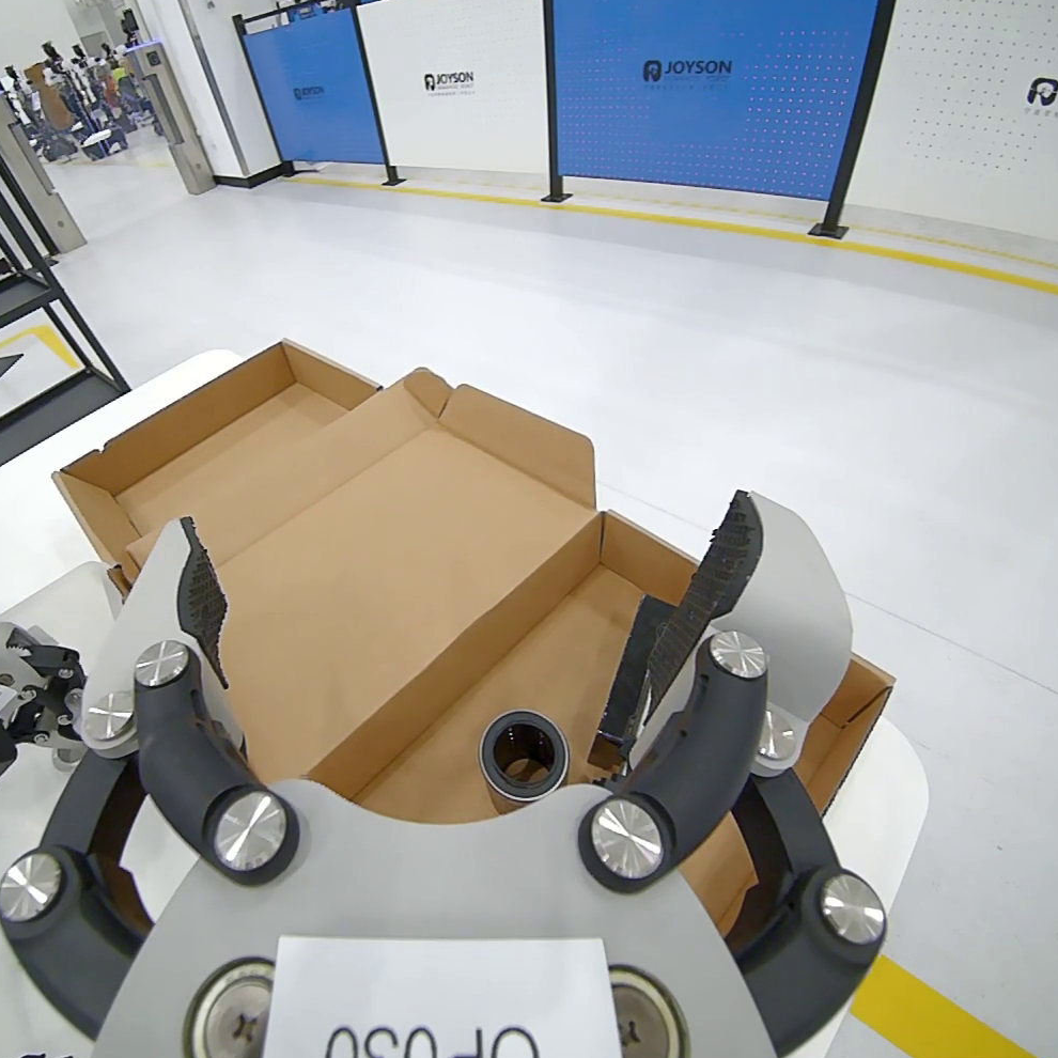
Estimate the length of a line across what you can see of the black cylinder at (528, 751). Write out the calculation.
Physical size ~ 4.8 cm
Endpoints: (484, 774), (562, 735)
Size in pixels = sqrt((562 - 484)**2 + (774 - 735)**2) = 87 px
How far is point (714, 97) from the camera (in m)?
1.94
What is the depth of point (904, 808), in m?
0.31
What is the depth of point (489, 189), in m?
2.95
